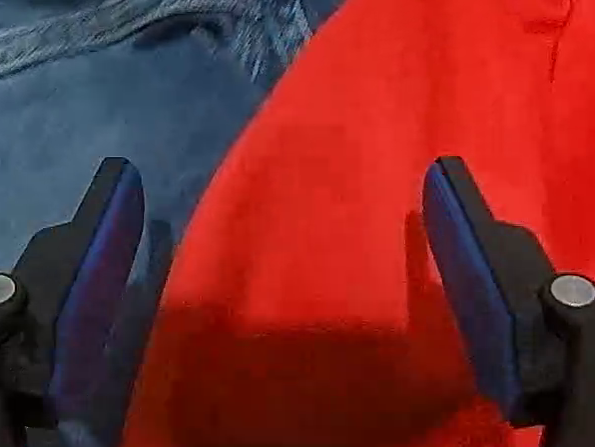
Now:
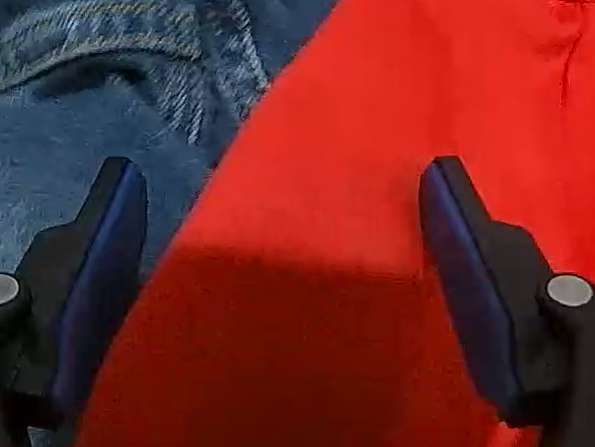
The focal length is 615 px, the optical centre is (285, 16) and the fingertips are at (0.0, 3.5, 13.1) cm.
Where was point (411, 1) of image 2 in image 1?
out of view
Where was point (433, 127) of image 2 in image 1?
[437, 86]
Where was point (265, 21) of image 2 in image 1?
out of view
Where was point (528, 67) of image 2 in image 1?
[522, 42]
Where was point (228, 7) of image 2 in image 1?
out of view
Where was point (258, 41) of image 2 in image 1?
[305, 8]
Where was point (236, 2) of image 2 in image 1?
out of view
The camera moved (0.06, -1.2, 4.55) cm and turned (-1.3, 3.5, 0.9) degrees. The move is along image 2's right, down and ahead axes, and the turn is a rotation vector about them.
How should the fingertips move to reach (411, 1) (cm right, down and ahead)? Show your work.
Same point in image 1: out of view, so can't triangulate
Depth by eye ~ 14.3 cm
Right of the camera = (x - centre x) * depth / focal length = (411 - 285) * 14.3 / 615 = 2.9 cm
Down from the camera = (y - centre y) * depth / focal length = (1 - 16) * 14.3 / 615 = -0.3 cm
From the fingertips = (right, down, depth) - fingertips = (2.9, -0.3, 14.3) - (0.0, 3.5, 13.1) = (2.9, -3.8, 1.2) cm
Is that point where the fingertips would close? no
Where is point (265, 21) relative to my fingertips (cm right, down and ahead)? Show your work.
Same point in image 1: out of view, so can't triangulate
Depth by eye ~ 14.3 cm
Right of the camera = (x - centre x) * depth / focal length = (265 - 285) * 14.3 / 615 = -0.5 cm
Down from the camera = (y - centre y) * depth / focal length = (21 - 16) * 14.3 / 615 = 0.1 cm
From the fingertips = (right, down, depth) - fingertips = (-0.5, 0.1, 14.3) - (0.0, 3.5, 13.1) = (-0.5, -3.4, 1.2) cm
Is that point where the fingertips would close? no
